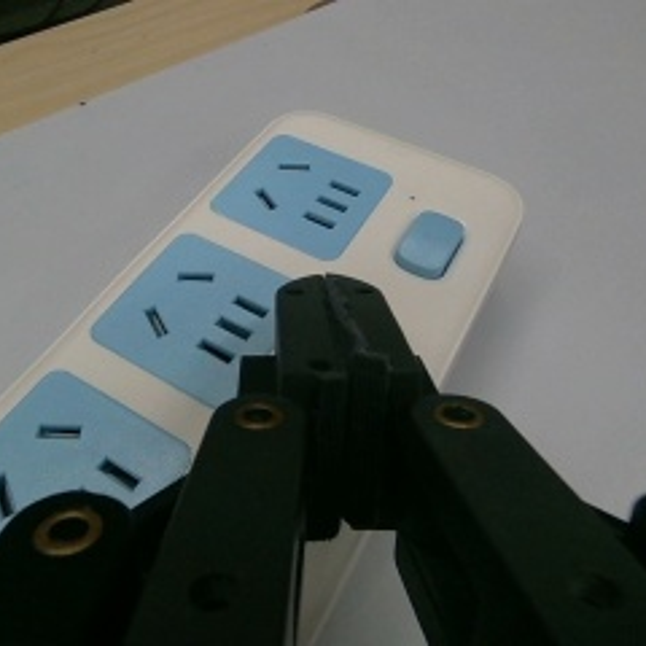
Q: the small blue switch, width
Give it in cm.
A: 1.1 centimetres.
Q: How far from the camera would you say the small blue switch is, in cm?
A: 13.2 centimetres.
